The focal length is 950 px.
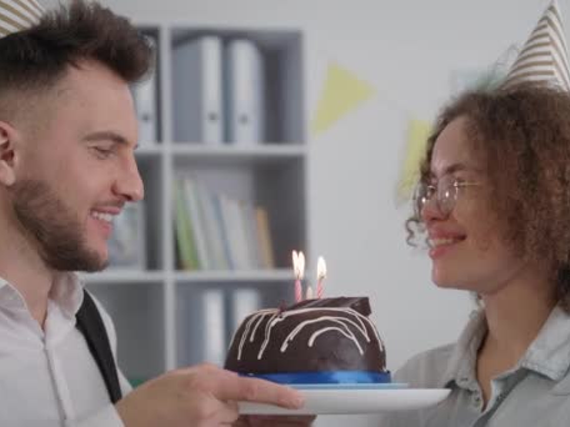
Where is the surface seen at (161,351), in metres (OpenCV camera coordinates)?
(-0.43, 0.48, 3.32)

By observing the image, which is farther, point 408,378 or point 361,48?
point 361,48

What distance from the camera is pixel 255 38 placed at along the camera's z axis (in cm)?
345

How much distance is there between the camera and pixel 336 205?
4044 millimetres

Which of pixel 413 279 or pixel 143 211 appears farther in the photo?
pixel 413 279

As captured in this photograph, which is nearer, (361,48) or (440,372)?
(440,372)

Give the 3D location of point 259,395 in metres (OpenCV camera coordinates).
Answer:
(-0.03, 0.24, 1.26)

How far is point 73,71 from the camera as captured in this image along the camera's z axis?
1.70 metres

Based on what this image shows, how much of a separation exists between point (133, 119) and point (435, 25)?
2754 millimetres

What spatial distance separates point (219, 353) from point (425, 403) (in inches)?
85.3

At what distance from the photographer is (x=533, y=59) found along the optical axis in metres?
1.85

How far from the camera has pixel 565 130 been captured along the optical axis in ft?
5.69

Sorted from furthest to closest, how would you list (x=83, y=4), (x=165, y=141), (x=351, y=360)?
(x=165, y=141) > (x=83, y=4) > (x=351, y=360)

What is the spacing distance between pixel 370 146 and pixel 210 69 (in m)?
0.99

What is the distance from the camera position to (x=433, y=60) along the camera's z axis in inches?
165

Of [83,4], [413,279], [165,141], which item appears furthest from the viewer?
[413,279]

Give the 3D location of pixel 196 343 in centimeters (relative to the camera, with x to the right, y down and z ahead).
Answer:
(-31, 47, 339)

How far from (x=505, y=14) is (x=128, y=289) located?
6.84 feet

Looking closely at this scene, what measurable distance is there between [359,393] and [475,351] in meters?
0.64

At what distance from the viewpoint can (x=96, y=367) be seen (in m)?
1.75

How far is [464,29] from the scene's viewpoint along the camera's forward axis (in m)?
4.24

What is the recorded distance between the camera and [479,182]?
1.78 meters

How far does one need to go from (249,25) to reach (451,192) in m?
1.74
